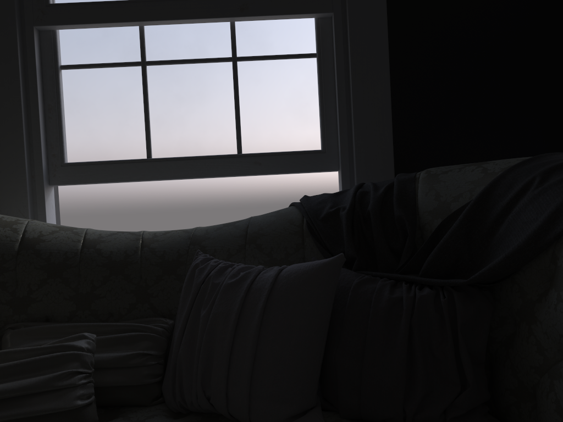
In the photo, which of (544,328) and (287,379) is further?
(287,379)

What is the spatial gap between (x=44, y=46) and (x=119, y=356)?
1.59 m

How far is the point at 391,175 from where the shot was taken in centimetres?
223

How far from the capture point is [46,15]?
2.21 m

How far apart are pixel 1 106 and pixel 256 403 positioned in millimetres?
1808

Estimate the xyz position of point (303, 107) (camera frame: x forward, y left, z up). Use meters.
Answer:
(2.32, -0.11, 0.54)

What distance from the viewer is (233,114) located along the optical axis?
7.60 ft

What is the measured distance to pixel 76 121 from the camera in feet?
7.55

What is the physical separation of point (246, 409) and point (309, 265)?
0.41 meters

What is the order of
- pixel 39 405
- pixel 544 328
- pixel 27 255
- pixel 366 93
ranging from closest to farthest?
pixel 544 328 → pixel 39 405 → pixel 27 255 → pixel 366 93

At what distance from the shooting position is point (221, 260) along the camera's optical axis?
5.08 ft

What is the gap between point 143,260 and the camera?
1.71 metres

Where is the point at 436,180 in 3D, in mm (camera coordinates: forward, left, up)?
(1565, -499, 129)

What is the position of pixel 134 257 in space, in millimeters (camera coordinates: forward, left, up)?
(1715, 517, -131)

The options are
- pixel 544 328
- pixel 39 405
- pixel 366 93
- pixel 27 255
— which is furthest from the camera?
pixel 366 93

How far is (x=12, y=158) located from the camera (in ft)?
7.19

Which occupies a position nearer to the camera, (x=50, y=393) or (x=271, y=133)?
(x=50, y=393)

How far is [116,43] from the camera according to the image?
230cm

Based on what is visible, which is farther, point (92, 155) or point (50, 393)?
point (92, 155)

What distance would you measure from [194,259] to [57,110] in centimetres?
121

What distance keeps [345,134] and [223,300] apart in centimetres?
117

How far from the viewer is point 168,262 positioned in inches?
67.1

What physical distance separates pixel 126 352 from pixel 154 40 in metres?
1.50
